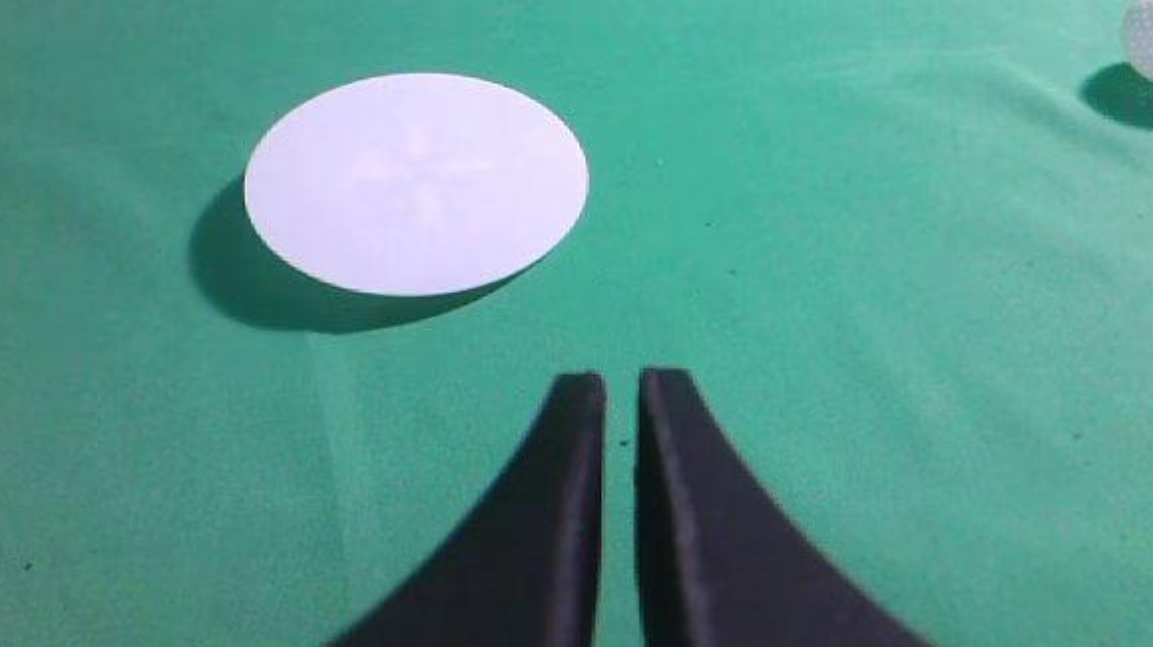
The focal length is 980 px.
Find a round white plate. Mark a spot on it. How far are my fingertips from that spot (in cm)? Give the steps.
Where the fingertips would meet: at (626, 445), depth ≈ 12.0 cm
Round white plate: at (401, 186), depth ≈ 34.0 cm
Ahead = object depth - fingertip depth = 34.0 - 12.0 = 22.0 cm
Right of the fingertips ≈ -7.4 cm
Down from the fingertips ≈ -3.2 cm
Distance = sqrt(ahead^2 + right^2 + down^2) = sqrt(22.0^2 + (-7.4)^2 + (-3.2)^2) = 23.4 cm
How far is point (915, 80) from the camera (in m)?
0.38
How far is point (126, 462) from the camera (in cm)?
26.7
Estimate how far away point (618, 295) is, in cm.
30.3
